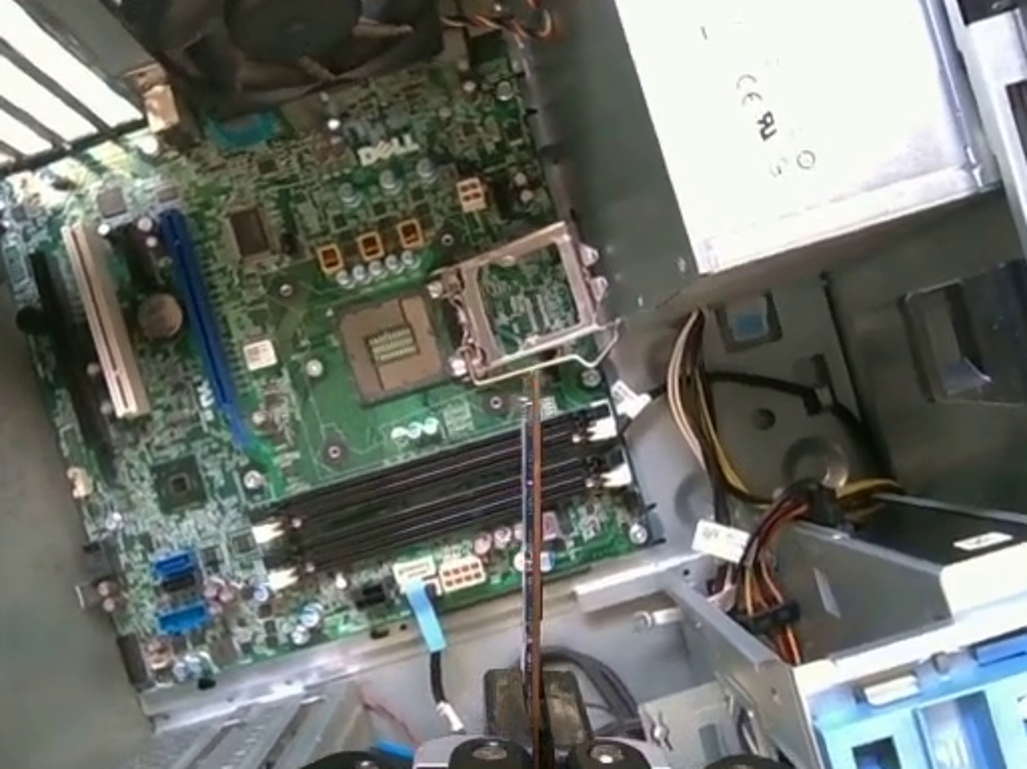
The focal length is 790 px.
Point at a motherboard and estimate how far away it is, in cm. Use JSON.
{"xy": [295, 263], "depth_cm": 35.1}
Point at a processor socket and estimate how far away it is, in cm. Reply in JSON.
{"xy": [395, 331], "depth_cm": 34.9}
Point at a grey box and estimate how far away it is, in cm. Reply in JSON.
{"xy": [775, 103], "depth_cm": 20.6}
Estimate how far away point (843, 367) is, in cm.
35.7
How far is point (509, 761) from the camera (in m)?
0.114
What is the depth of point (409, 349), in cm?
34.9
